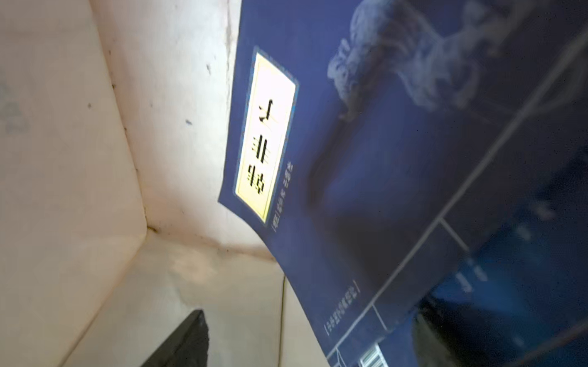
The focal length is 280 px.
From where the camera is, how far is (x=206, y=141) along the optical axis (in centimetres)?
17.5

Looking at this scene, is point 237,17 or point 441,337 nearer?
point 441,337

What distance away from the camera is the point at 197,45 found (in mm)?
139

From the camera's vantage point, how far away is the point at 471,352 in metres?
0.080

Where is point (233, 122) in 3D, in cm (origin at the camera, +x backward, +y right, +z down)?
(-14.2, -3.0, -2.9)

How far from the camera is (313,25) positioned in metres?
0.091

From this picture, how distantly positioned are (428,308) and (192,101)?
0.146m

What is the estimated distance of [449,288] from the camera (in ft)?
0.268

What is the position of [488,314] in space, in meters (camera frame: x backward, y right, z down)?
(-0.074, 0.052, 0.032)

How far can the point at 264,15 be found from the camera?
104mm

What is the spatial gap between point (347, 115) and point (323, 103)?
0.035 ft

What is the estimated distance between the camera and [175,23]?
133 mm

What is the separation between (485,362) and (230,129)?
0.434ft

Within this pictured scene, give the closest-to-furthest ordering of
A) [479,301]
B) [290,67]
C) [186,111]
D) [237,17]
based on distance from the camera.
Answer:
[479,301], [290,67], [237,17], [186,111]

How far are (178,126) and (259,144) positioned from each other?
0.065 m

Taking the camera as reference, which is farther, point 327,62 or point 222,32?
point 222,32

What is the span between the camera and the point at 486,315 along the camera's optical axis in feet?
0.246

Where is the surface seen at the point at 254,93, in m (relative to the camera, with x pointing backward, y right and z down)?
(-0.124, -0.018, -0.038)

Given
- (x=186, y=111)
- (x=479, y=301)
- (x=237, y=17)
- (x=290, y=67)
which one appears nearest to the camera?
(x=479, y=301)

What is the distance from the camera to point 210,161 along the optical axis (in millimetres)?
184

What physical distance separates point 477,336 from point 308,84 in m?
0.091

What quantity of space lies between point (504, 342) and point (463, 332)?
0.035 ft

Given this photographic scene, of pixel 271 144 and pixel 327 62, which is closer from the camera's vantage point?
pixel 327 62
